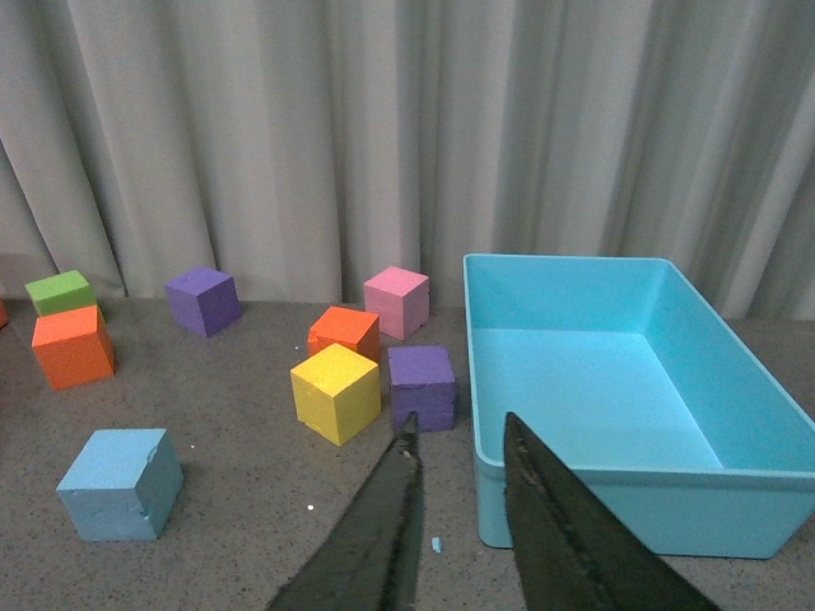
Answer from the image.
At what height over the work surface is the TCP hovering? 27.6 centimetres
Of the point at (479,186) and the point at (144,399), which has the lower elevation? the point at (144,399)
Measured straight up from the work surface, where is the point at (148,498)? 4.2 centimetres
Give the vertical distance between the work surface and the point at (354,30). 33.5 centimetres
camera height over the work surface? 34.6 centimetres
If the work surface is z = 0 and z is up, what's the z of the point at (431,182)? 15.7 centimetres
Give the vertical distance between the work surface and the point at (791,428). 8.6 centimetres
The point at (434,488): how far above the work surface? 0.0 centimetres
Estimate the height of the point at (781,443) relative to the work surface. 7.0 centimetres
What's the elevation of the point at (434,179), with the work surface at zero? 16.1 centimetres
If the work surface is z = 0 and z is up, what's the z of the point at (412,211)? 13.2 centimetres
